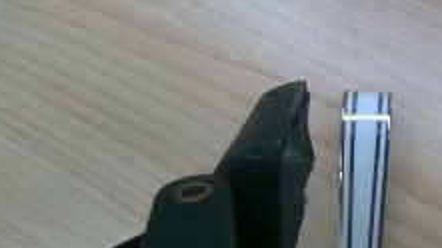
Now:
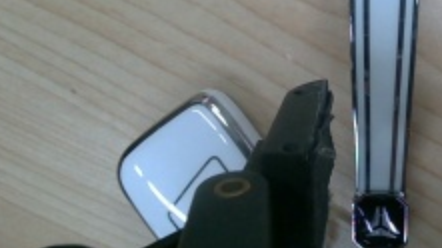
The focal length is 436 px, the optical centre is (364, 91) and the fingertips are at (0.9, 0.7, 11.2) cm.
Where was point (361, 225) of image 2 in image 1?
out of view
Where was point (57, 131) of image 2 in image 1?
[92, 231]
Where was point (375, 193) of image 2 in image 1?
out of view
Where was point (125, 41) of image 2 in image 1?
[162, 159]
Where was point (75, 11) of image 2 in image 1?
[126, 134]
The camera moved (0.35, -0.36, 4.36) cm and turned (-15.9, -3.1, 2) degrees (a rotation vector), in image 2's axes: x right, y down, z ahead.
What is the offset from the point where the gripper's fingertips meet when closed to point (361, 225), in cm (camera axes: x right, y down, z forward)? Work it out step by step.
Match in image 1: out of view, so can't triangulate
Depth ≈ 12.7 cm
Right of the camera = (x - centre x) * depth / focal length = (361 - 364) * 12.7 / 436 = -0.1 cm
Down from the camera = (y - centre y) * depth / focal length = (225 - 91) * 12.7 / 436 = 3.9 cm
From the fingertips = (right, down, depth) - fingertips = (-0.1, 3.9, 12.7) - (0.9, 0.7, 11.2) = (-1.0, 3.2, 1.5) cm
Between the fingers? no
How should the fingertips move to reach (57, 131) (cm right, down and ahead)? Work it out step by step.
Match in image 1: (92, 231)
Lens distortion: small
Corrected for the turn = (92, 231) rotated by (15.9, 3.1, -2) degrees = (139, 111)
Shift in x = 139 - 57 = 82 px
Pixels from centre = 139 - 364 = -225 px
Depth = (focal length * move right - pixels from centre * move ahead) / shift = (436 * 0.35 - (-225) * 4.36) / 82 = (152.6 - (-981)) / 82 = 1133.6 / 82 = 13.8 cm
Right of the camera = (x - centre x) * depth / focal length = (57 - 364) * 13.8 / 436 = -9.7 cm
Down from the camera = (y - centre y) * depth / focal length = (131 - 91) * 13.8 / 436 = 1.3 cm
From the fingertips = (right, down, depth) - fingertips = (-9.7, 1.3, 13.8) - (0.9, 0.7, 11.2) = (-10.6, 0.6, 2.6) cm
Between the fingers? no
